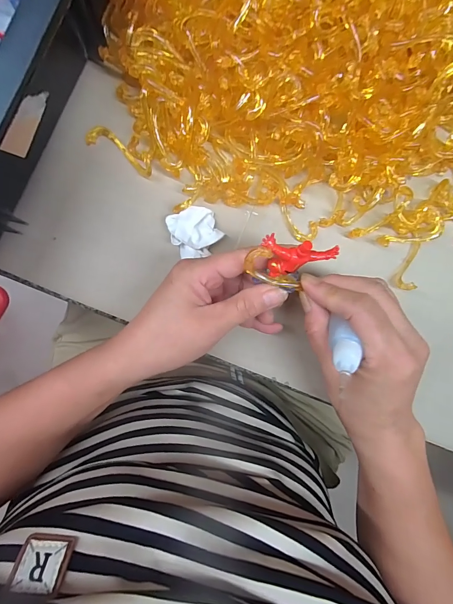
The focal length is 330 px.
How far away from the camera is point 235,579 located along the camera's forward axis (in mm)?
180

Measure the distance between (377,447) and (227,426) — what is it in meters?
0.13

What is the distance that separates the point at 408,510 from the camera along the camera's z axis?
25.4cm

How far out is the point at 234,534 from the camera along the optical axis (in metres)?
0.20

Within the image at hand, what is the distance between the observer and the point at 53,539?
17.1 centimetres

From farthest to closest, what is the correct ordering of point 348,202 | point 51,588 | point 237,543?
point 348,202
point 237,543
point 51,588

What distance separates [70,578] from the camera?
161 mm

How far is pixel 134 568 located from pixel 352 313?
180 millimetres

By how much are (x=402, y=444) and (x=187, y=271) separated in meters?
0.19

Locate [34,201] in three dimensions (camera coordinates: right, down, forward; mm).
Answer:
(-154, -81, 260)

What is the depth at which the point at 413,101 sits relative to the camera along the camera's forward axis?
0.837ft

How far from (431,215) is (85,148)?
0.984 ft

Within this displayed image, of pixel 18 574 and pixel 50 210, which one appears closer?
pixel 18 574

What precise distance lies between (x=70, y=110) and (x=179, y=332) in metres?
0.20

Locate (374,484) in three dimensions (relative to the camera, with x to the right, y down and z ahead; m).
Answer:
(0.112, 0.138, 0.254)

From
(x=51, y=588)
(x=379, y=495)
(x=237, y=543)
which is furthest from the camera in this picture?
(x=379, y=495)

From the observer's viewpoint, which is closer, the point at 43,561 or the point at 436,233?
the point at 43,561

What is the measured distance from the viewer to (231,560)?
18.4cm

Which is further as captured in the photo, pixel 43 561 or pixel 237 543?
pixel 237 543

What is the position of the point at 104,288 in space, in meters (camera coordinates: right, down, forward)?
(-0.102, -0.012, 0.272)

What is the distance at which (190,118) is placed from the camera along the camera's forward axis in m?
0.23

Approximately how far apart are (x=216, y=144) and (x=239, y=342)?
0.17 meters

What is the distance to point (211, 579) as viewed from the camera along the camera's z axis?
0.577 feet
